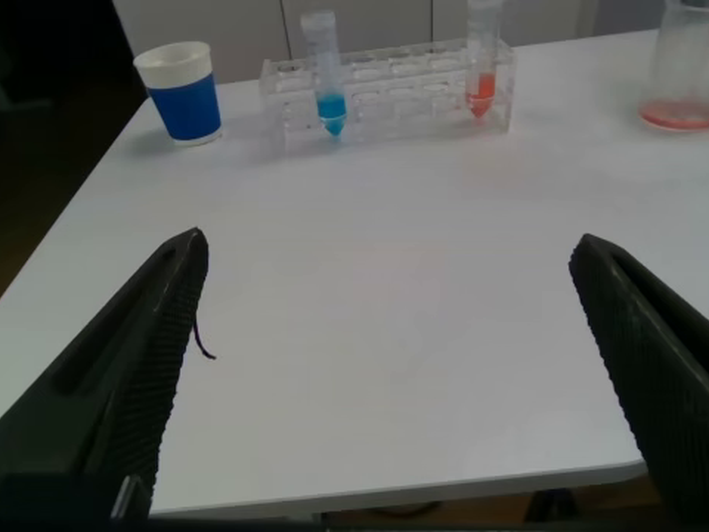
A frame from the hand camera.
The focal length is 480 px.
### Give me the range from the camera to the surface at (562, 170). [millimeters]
414 millimetres

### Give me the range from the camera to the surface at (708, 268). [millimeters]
311 millimetres

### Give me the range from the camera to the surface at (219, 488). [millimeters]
232 millimetres

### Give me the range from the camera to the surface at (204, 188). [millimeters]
448 millimetres

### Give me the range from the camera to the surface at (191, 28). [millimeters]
1165 millimetres

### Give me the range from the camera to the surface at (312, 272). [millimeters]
345 millimetres

